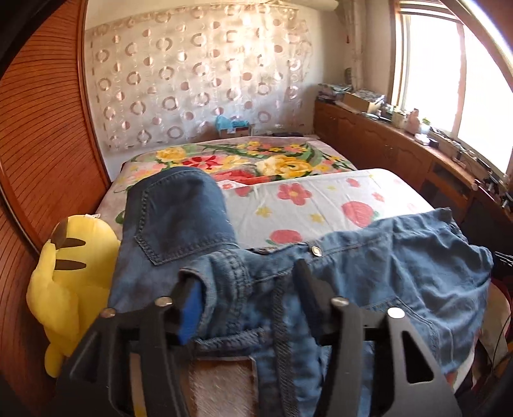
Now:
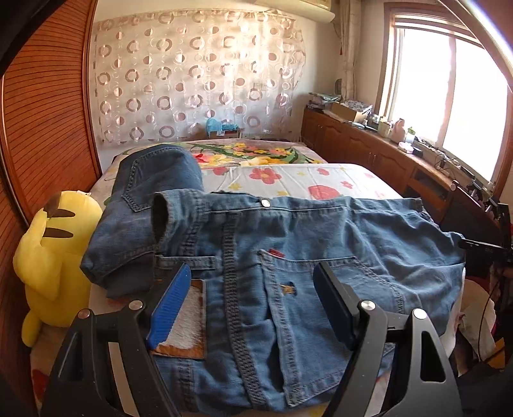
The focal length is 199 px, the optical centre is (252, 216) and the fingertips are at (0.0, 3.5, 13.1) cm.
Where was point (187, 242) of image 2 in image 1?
[229, 321]
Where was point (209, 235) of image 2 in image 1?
[255, 304]
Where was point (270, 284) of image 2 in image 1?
[324, 353]
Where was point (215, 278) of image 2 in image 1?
[265, 353]
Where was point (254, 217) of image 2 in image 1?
[305, 272]
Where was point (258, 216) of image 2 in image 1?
[310, 270]
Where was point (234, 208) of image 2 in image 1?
[282, 268]
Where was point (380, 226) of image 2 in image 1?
[416, 249]
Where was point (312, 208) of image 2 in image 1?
[363, 243]
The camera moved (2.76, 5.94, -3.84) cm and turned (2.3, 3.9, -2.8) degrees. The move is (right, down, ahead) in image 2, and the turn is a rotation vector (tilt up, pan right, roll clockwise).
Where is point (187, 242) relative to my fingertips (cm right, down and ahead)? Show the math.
Match in image 1: (229, 321)
Lens distortion: too large to triangulate
Estimated depth ≈ 16.6 cm
Right of the camera ≈ -5.7 cm
Down from the camera ≈ 2.3 cm
From the fingertips = (right, down, depth) - fingertips = (-5.7, 2.3, 16.6) - (0.0, 3.5, 13.1) = (-5.7, -1.2, 3.5) cm
Between the fingers? no
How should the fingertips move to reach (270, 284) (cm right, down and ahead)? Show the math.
Match in image 1: (324, 353)
Lens distortion: too large to triangulate
Estimated depth ≈ 16.6 cm
Right of the camera ≈ 1.6 cm
Down from the camera ≈ 5.9 cm
From the fingertips = (right, down, depth) - fingertips = (1.6, 5.9, 16.6) - (0.0, 3.5, 13.1) = (1.6, 2.4, 3.5) cm
Between the fingers? no
